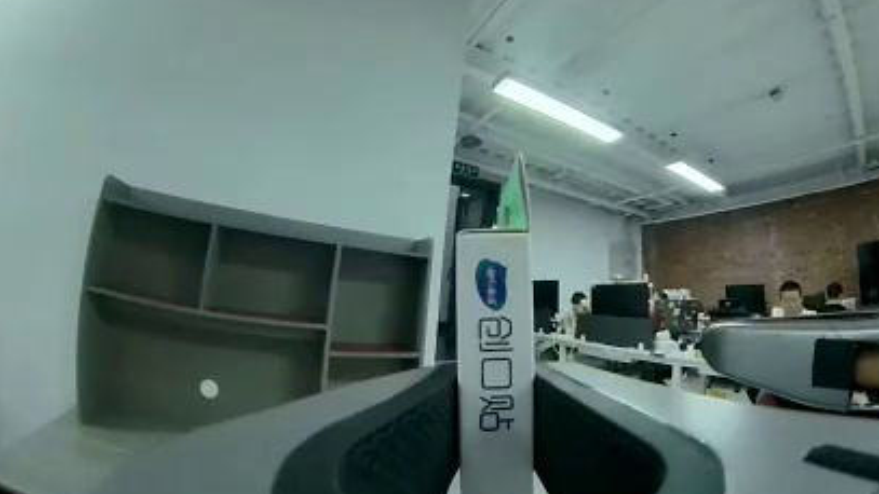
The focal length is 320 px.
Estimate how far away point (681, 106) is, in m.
2.645
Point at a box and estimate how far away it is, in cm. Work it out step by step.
Location: (495, 395)
Opposite edges: (456, 367), (534, 367)
Size in pixels = 534 - 456 = 78 px
Actual size ~ 2.5 cm
Depth = focal length * actual size / size in pixels = 320 * 2.5 / 78 = 10.3 cm
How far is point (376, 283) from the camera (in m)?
0.923
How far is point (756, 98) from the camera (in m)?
2.301
